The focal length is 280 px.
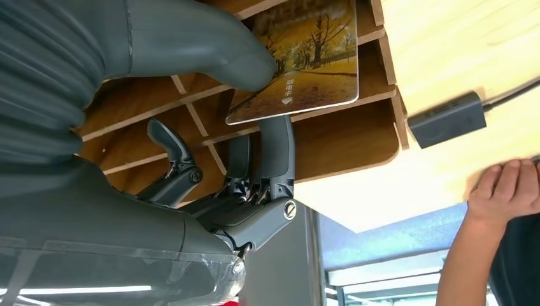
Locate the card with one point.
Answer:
(306, 57)

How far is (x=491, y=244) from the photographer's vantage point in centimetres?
38.6

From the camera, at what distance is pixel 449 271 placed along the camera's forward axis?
0.414 m
